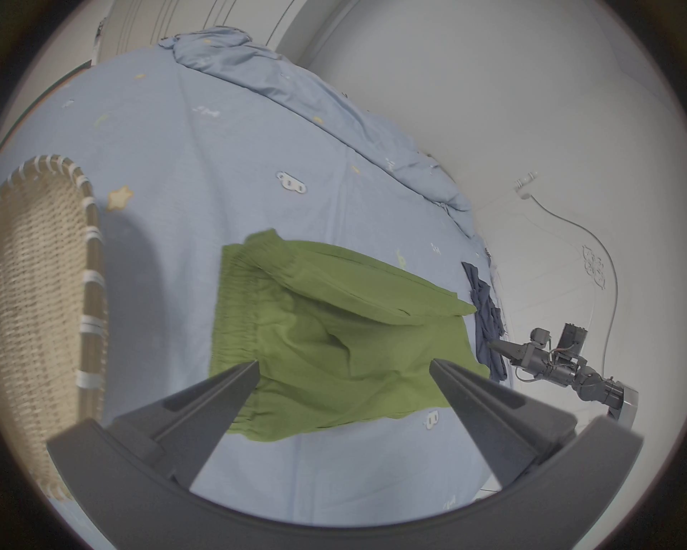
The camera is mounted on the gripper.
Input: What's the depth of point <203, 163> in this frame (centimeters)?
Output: about 18.2 cm
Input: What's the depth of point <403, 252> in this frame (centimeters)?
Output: about 36.8 cm
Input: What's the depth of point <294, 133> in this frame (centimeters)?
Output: about 32.1 cm
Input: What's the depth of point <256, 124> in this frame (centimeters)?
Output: about 26.7 cm
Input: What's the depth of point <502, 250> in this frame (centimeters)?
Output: about 88.9 cm
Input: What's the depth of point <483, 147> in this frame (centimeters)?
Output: about 109.6 cm
